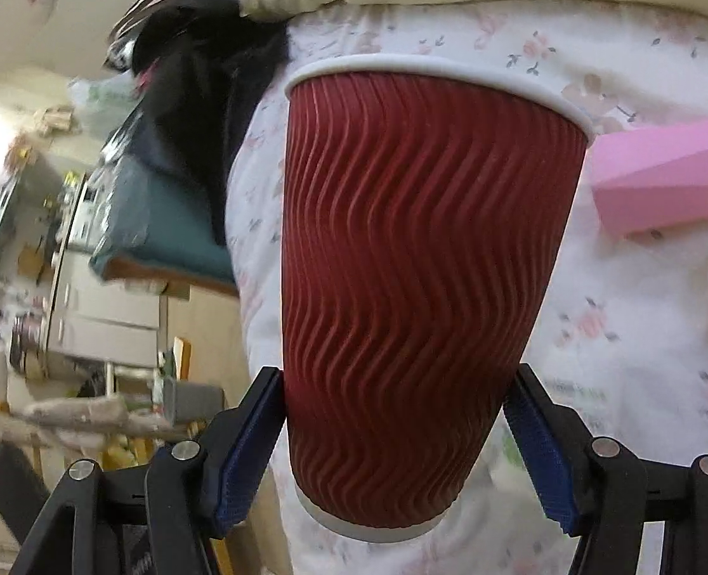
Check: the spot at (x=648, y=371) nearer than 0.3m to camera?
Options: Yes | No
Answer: Yes
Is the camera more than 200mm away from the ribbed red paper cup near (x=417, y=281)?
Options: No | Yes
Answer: No
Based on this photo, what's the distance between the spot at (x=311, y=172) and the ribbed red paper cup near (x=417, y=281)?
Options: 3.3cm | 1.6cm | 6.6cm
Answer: 3.3cm
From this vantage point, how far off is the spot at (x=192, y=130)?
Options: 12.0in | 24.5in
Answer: 24.5in
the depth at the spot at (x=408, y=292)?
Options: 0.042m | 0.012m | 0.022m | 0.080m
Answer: 0.080m
